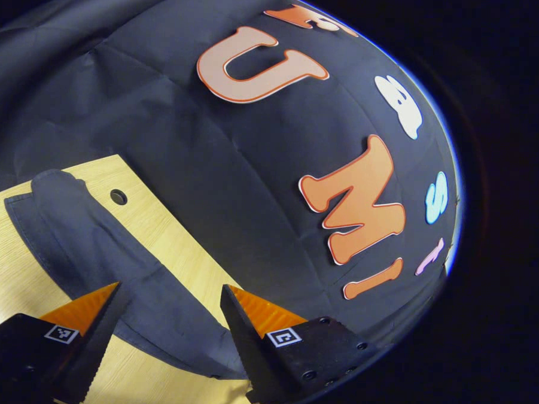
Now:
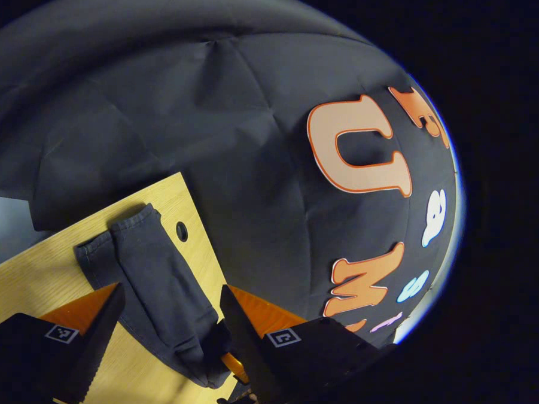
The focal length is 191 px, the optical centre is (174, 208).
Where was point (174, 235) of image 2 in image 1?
[108, 199]
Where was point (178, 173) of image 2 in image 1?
[115, 155]
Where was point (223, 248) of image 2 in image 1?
[180, 210]
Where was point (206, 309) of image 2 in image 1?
[155, 264]
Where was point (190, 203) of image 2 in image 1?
[132, 177]
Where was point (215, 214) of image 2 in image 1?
[158, 179]
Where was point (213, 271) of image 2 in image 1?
[174, 239]
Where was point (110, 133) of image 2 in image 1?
[55, 142]
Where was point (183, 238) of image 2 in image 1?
[121, 202]
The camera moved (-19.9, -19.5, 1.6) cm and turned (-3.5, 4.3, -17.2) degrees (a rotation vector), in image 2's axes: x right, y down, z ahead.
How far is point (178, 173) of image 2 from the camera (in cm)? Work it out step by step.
Same point in image 1: (115, 155)
Lens distortion: too large to triangulate
Estimated depth ~ 61.7 cm
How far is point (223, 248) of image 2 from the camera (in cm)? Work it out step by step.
Same point in image 1: (180, 210)
Lens distortion: too large to triangulate
Estimated depth ~ 65.2 cm
